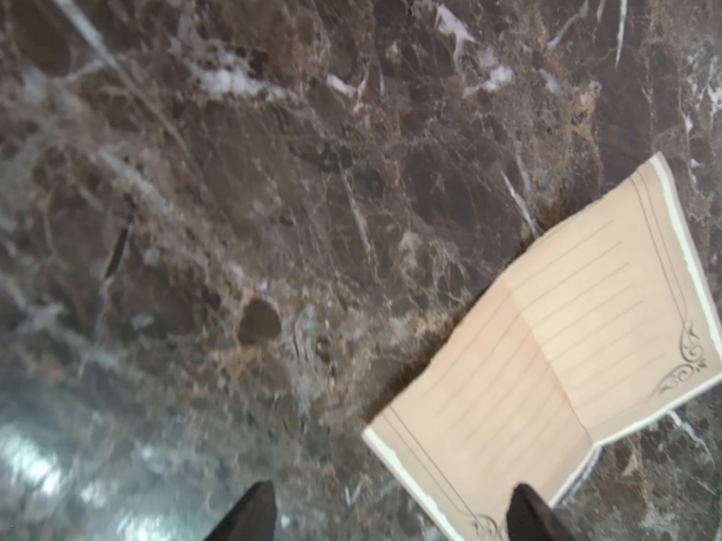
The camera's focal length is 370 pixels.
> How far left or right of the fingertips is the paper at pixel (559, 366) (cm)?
Something like 8.9 centimeters right.
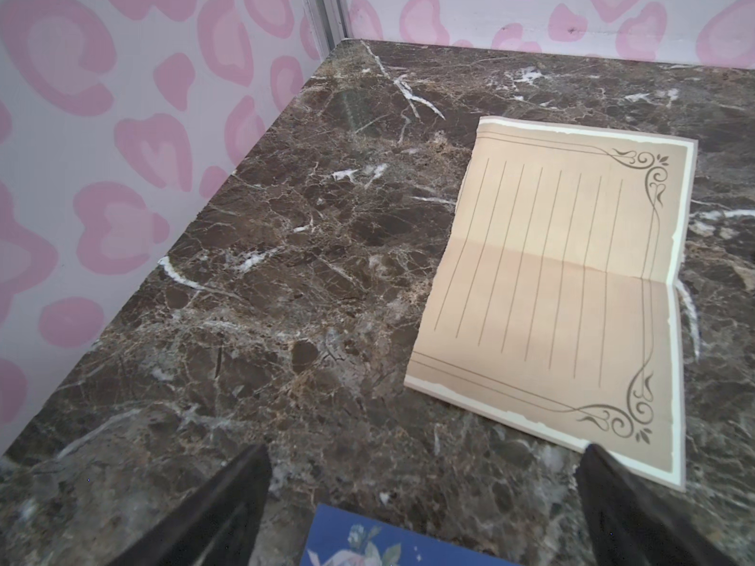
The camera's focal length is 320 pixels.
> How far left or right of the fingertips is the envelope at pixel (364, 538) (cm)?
Something like 2.3 centimeters left.
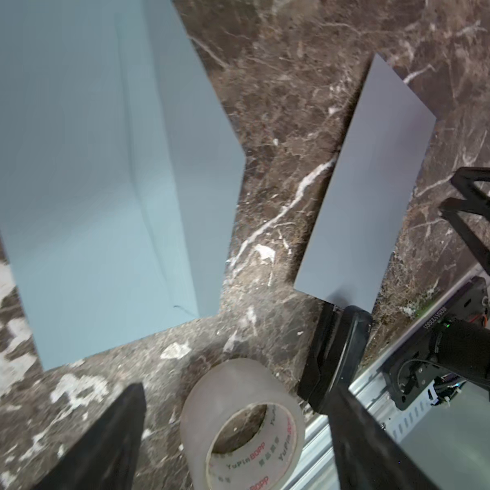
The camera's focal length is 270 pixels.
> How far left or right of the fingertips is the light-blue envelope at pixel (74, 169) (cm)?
Something like 10.5 centimeters left.
